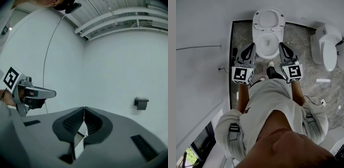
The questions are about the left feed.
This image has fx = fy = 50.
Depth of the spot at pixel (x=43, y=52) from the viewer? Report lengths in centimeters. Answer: 52.2 centimeters
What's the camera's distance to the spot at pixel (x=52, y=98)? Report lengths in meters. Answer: 0.658 meters
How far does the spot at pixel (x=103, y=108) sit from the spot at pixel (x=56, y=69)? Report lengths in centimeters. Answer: 98.3 centimeters
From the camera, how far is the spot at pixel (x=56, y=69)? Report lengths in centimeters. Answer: 70.9 centimeters
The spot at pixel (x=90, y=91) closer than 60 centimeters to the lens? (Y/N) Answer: N
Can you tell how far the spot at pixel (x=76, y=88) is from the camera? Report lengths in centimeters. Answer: 106.6 centimeters
